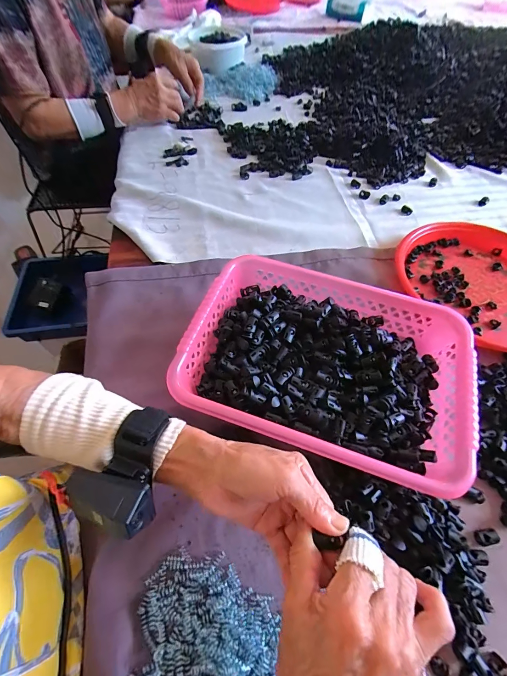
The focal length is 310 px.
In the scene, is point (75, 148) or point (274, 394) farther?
point (75, 148)

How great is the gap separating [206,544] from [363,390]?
226 mm

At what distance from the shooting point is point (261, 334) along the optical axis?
371mm

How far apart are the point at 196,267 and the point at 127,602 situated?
413mm

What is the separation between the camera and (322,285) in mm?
407

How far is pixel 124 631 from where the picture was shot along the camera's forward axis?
0.885 feet

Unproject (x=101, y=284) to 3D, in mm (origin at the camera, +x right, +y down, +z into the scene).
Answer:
(-235, -83, 483)

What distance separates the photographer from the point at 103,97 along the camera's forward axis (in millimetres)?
624

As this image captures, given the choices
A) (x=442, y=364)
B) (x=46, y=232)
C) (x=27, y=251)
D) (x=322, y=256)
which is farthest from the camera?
(x=27, y=251)

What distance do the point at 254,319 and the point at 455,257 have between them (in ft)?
1.266

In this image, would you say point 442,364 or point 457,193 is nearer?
point 442,364

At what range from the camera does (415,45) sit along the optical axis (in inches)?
33.48

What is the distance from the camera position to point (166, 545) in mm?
306

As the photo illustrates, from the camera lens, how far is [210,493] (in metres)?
0.245

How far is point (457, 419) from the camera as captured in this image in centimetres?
31.8

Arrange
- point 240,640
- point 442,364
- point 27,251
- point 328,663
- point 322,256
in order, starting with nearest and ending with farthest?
point 328,663 → point 240,640 → point 442,364 → point 322,256 → point 27,251

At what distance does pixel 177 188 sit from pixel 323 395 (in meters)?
0.512

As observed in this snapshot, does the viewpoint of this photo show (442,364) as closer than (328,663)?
No

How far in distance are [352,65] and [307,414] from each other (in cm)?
102.1

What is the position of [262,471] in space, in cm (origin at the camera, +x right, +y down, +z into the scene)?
(0.7, 9.9, 23.0)

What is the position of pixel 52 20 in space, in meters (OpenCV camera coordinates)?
(-0.398, -0.627, 0.617)

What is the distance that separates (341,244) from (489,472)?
37.9 centimetres

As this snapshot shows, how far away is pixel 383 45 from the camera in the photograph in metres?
0.857
